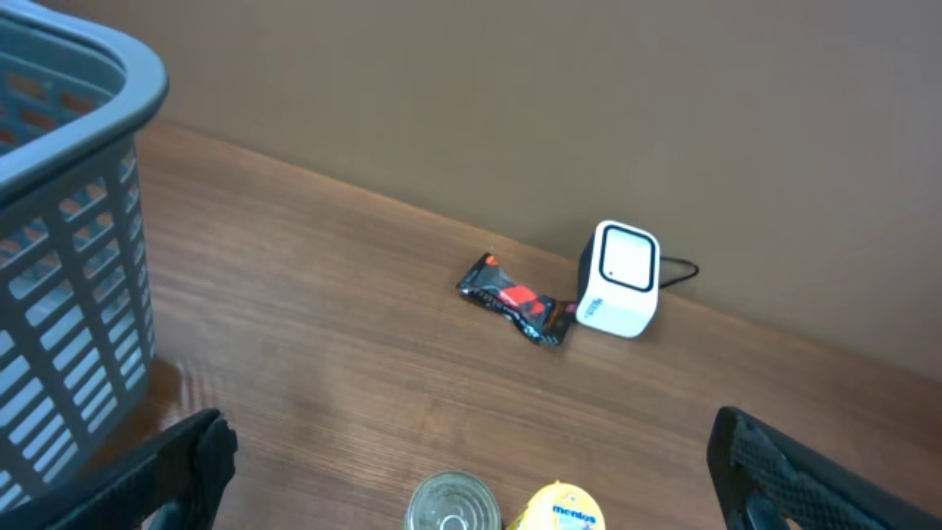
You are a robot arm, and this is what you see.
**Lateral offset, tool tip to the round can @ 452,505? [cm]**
1.5 centimeters left to line up with the round can @ 452,505.

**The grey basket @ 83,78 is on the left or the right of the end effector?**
For the grey basket, it's left.

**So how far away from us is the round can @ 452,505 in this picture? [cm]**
It's 38.0 centimeters away.

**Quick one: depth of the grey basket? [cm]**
Close to 28.1 centimeters.

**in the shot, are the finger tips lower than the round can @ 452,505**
No.

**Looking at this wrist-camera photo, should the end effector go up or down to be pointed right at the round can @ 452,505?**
Down, toward the round can @ 452,505.

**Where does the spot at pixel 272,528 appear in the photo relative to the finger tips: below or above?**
The spot at pixel 272,528 appears below the finger tips in the photo.

